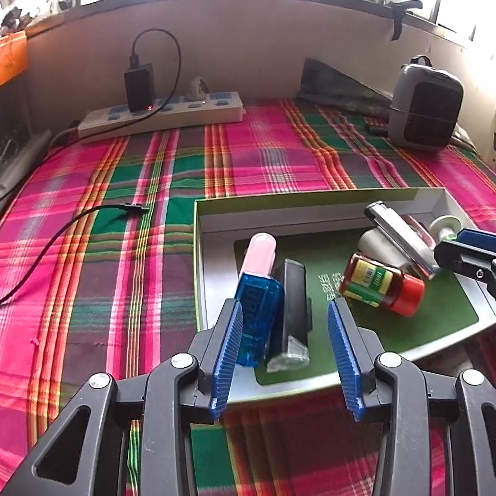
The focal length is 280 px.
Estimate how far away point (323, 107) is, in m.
0.477
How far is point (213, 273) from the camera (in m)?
0.203
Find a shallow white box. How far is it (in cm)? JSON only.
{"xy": [320, 197], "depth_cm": 22.9}
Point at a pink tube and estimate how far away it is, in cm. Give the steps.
Position in the image: (260, 255)
Edges: (246, 252), (274, 259)
Apparent size = √((274 - 246)² + (259 - 252)²) = 29 px
Real size ≈ 1.9 cm
Distance = focal length · real size / apparent size = 280 · 1.9 / 29 = 18.3 cm
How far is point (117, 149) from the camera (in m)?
0.321
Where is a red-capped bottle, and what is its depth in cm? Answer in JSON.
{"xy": [379, 284], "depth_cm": 17.5}
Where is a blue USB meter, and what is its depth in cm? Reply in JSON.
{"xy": [258, 303], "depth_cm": 15.4}
